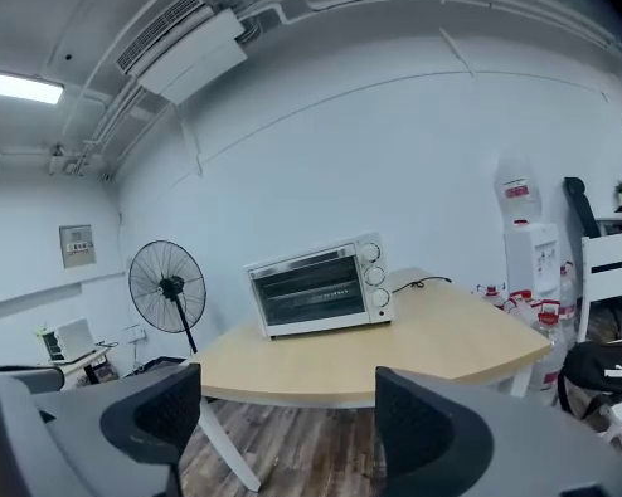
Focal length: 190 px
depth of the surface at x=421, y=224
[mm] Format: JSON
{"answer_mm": 1262}
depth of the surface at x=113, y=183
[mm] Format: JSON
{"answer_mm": 2008}
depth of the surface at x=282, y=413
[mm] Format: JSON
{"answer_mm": 1058}
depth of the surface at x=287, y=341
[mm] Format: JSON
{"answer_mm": 563}
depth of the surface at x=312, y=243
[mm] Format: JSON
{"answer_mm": 1435}
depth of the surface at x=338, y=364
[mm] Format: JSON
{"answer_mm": 389}
